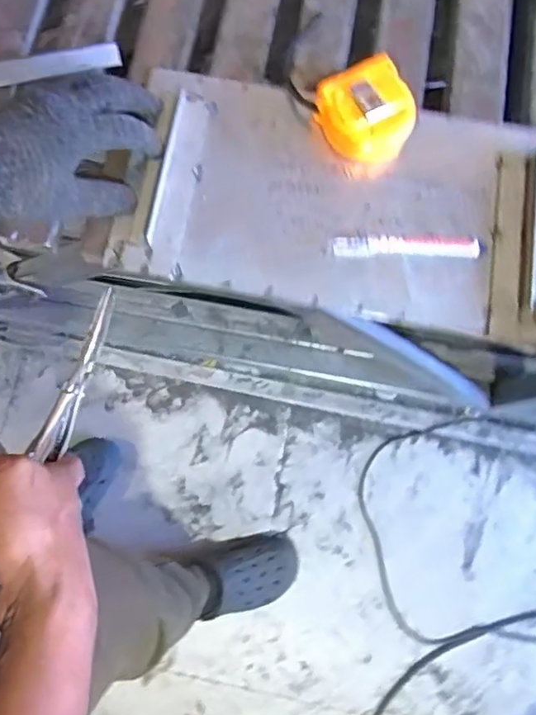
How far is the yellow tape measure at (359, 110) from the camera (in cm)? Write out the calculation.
Edges: (344, 70), (390, 163)
True span ≈ 9.2 cm
Span in pixels = √((390 − 344)² + (163 − 70)²) = 104 px
Focal length ≈ 630 px
Distance from the camera = focal length × true span / span in pixels = 630 × 9.2 / 104 = 55.7 cm
